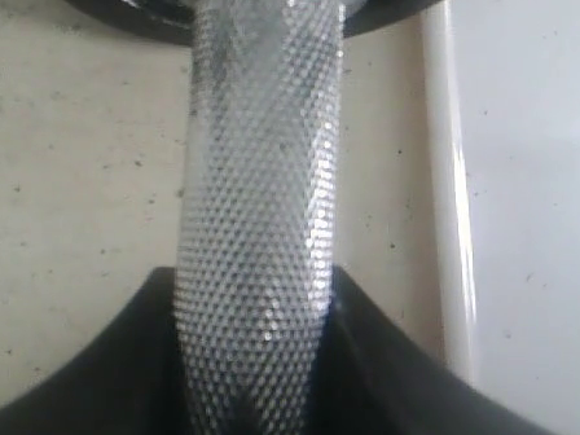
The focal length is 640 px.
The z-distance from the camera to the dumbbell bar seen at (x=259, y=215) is 90mm.
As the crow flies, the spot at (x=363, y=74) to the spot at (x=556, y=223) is 87mm.
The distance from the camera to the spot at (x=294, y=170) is 91mm.
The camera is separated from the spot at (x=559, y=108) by 230mm.
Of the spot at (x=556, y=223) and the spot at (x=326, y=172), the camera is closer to the spot at (x=326, y=172).
